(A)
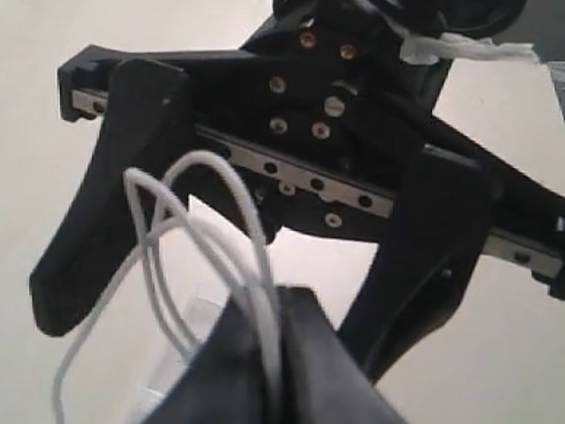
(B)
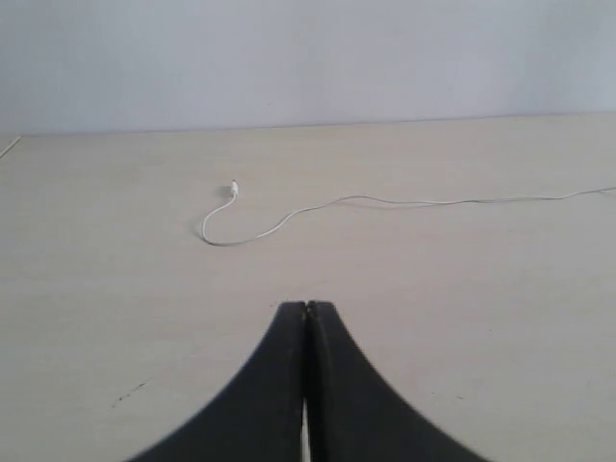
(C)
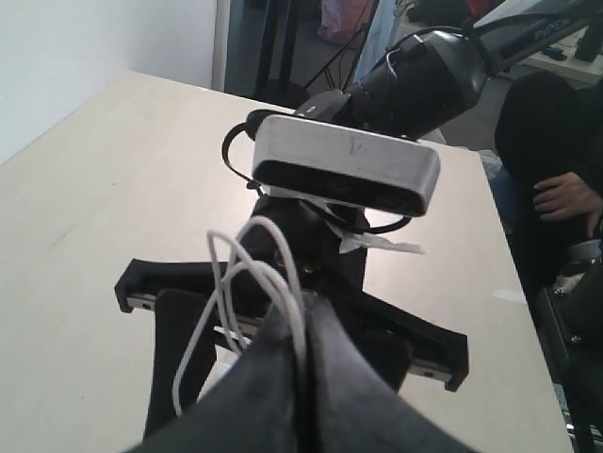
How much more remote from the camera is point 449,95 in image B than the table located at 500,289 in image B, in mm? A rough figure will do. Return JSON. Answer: {"answer_mm": 277}
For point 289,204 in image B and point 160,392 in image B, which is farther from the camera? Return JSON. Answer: {"answer": "point 289,204 in image B"}
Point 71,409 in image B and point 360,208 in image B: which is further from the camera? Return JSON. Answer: {"answer": "point 360,208 in image B"}
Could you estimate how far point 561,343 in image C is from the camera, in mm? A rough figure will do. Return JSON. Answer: {"answer_mm": 527}
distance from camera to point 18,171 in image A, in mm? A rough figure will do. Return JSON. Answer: {"answer_mm": 571}
